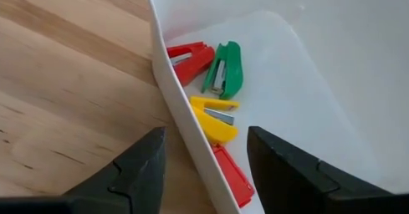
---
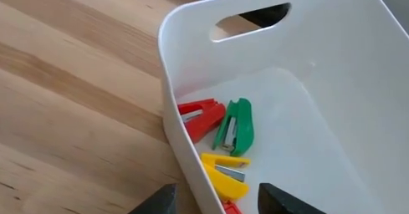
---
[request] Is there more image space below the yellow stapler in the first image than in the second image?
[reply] yes
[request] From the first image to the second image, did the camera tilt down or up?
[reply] up
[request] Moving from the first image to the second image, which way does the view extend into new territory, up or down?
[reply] up
